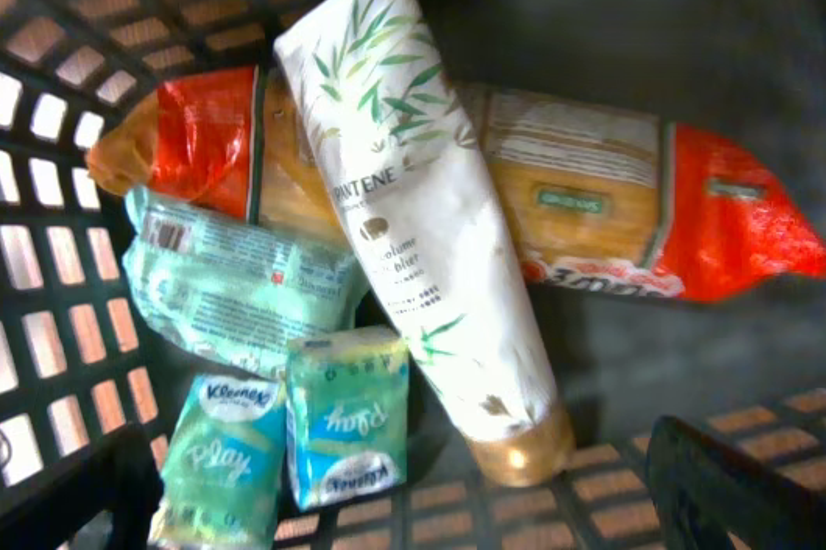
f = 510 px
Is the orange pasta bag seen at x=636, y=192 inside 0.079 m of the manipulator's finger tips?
No
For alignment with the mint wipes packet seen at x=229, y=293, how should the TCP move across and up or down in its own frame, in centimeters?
8 cm left, 4 cm down
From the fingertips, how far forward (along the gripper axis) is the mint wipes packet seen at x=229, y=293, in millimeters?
132 mm
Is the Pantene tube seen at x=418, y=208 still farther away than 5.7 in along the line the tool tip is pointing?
No
